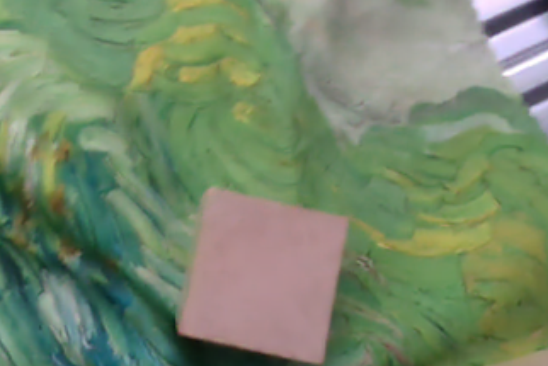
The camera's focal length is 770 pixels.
Prompt: Grasp planning: width of the plain light-tan wooden cube at <268, 242>? (Unit: centimetres) Return JSON.
Response: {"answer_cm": 5.7}

